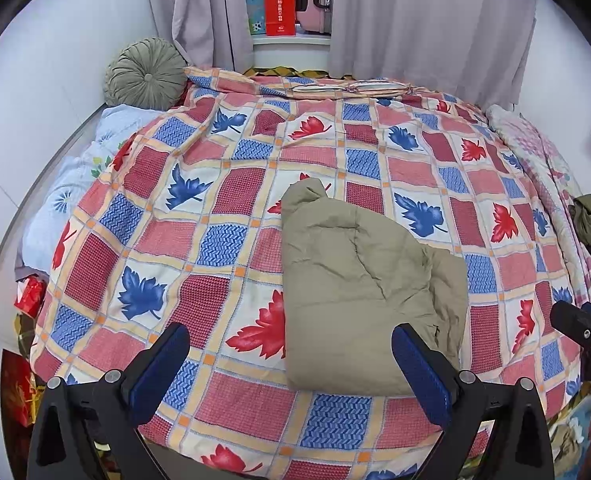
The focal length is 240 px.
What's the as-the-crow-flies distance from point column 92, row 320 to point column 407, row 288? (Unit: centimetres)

Roughly 61.9 cm.

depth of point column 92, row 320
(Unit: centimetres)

Roughly 37.3 cm.

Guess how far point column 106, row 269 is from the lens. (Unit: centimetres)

Roughly 41.1 cm.

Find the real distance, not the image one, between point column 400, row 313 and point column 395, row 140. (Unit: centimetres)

Roughly 57.3 cm.

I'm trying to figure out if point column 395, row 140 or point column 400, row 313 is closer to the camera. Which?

Point column 400, row 313.

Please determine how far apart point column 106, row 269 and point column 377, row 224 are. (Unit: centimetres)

Roughly 54.6 cm.

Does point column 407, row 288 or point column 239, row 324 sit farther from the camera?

Point column 239, row 324.

